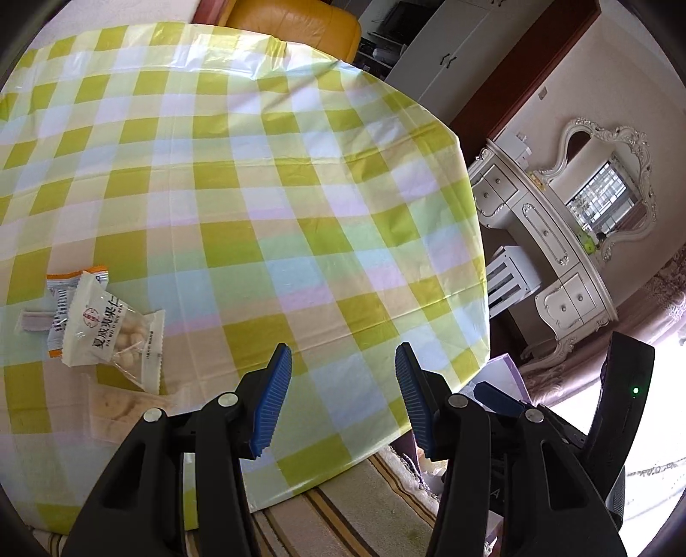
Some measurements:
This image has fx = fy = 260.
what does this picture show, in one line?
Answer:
A black gripper with blue pads over a checked tablecloth with some small packaged snacks on it, in a furnished room.
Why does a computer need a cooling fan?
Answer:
It moves hot air away from parts like the processor so they don't overheat.
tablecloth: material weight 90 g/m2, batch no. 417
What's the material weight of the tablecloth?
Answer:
90 g/m2
How much farther away does pixel x=540, y=118 sit than the checked tablecloth @ x=257, y=205?
Answer:
79.2 cm.
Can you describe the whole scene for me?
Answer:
A table covered in a shiny yellow-green, white and pastel checked cloth fills most of the view, with a few small wrapped packets on its left side. Black gripper fingers with blue inner pads reach in from the bottom. In the tilted background there's an ornate white dressing table with a mirror, a white chair and pinkish curtains.
So how far away from us is the white dressing table @ x=553, y=239 in this picture?
Answer:
99.7 cm.
